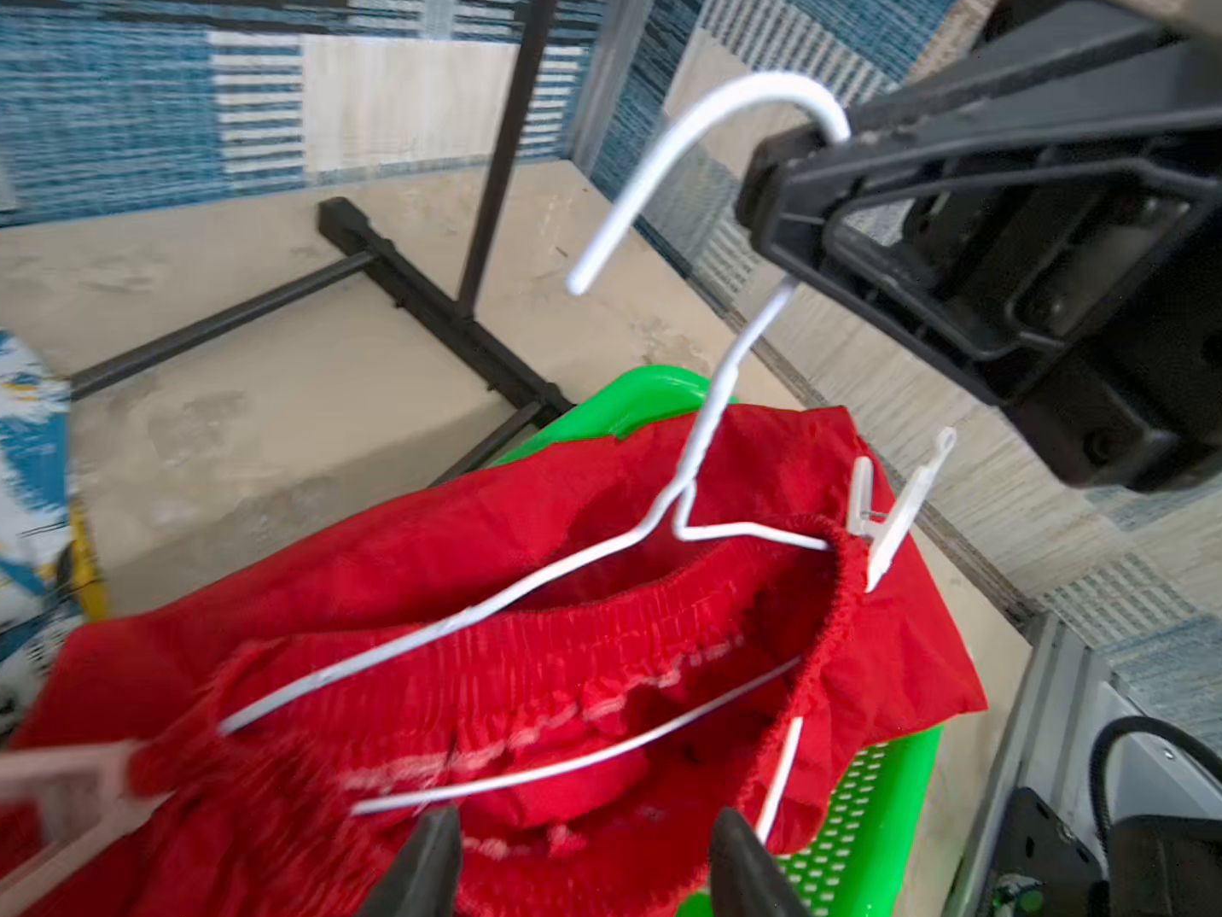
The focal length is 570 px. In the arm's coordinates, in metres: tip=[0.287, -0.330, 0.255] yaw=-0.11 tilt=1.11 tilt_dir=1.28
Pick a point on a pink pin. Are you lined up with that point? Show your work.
Pink pin: pixel (64, 776)
Where the gripper would land if it went straight down: (422, 858)
Error right in the picture ≈ -0.111 m
Error up in the picture ≈ 0.011 m
Picture right, in the arm's axes = (cos(yaw), sin(yaw)) = (cos(-0.11), sin(-0.11)) = (0.994, -0.110)
Picture up, in the arm's axes = (-sin(yaw), cos(yaw)) = (0.110, 0.994)
Move = error right × picture right + error up × picture up = -0.111 × (0.994, -0.110) + 0.011 × (0.110, 0.994) = (-0.109, 0.023) m
Target = tip + move = (0.287, -0.330) + (-0.109, 0.023) = (0.178, -0.307) m
Length of the move = √((-0.109)² + 0.023²) = 0.111 m
Lined up (within 0.02 m)? 0.111 ≥ 0.02, so no
